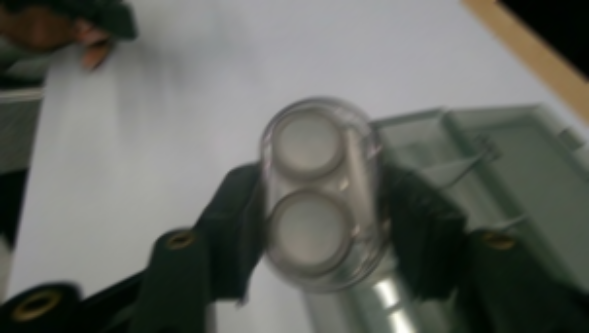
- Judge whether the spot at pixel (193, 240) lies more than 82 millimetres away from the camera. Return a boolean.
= False
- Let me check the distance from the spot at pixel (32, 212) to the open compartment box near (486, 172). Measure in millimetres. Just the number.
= 319
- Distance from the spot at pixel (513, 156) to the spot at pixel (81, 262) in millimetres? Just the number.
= 341
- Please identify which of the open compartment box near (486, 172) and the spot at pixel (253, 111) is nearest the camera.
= open compartment box near (486, 172)
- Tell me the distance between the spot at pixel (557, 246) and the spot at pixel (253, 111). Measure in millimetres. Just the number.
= 263
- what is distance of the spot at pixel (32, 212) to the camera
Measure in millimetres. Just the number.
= 205
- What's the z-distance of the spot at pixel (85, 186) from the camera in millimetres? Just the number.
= 219
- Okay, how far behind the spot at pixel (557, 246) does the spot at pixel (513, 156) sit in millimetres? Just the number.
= 35
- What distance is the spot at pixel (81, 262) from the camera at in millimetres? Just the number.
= 191
